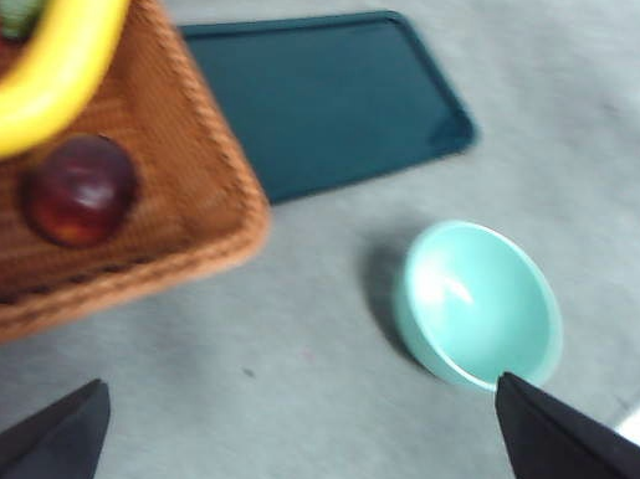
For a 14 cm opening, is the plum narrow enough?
Yes.
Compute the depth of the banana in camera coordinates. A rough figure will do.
33 cm.
